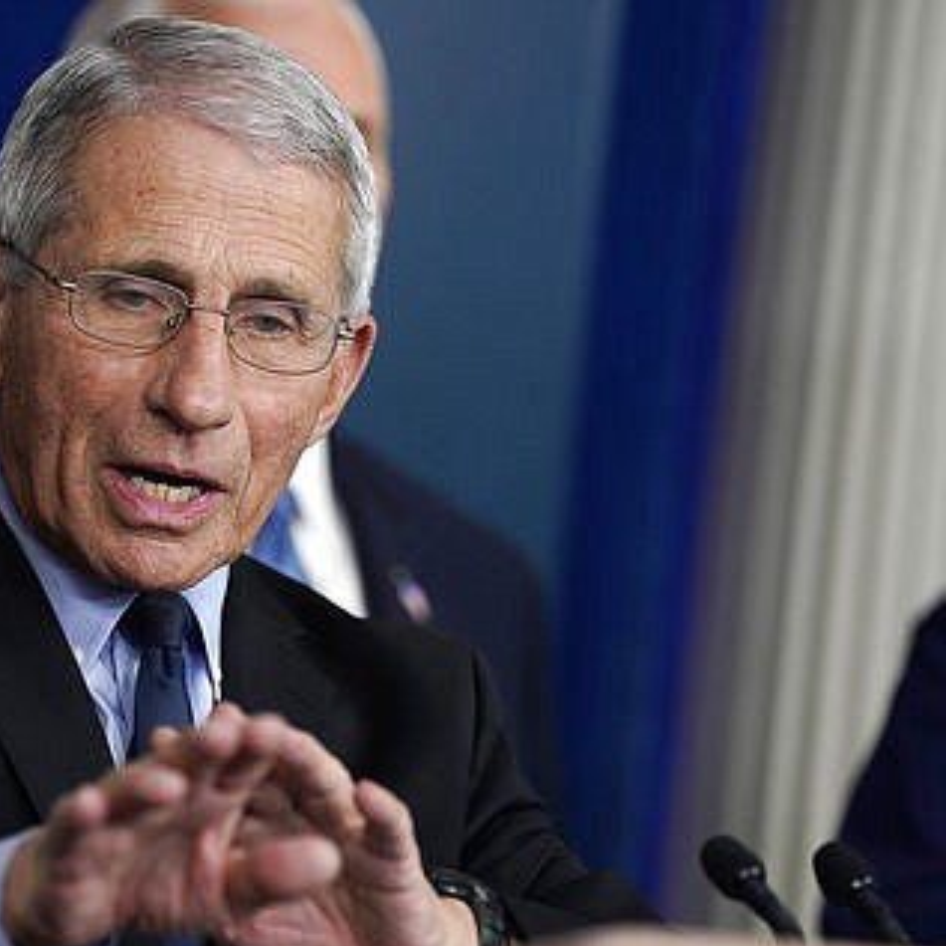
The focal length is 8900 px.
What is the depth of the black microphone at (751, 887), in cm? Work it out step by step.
Edges: (704, 841), (804, 940)
Actual size parallel to the image plane ≈ 5.2 cm
Size in the image = √((804 − 704)² + (940 − 841)²) = 141 px
Distance = focal length × actual size ÷ size in the image = 8900 × 5.2 ÷ 141 = 328.2 cm
